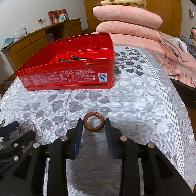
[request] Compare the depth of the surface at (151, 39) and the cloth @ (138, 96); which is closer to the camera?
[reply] Going with the cloth @ (138, 96).
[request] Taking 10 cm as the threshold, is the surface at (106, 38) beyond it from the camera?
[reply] yes
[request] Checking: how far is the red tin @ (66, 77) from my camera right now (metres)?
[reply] Around 0.170 m.
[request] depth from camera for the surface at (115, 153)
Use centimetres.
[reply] Close to 6.1 cm.
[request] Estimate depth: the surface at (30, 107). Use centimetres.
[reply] The surface at (30, 107) sits about 17.0 cm away.
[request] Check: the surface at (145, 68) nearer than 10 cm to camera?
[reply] no
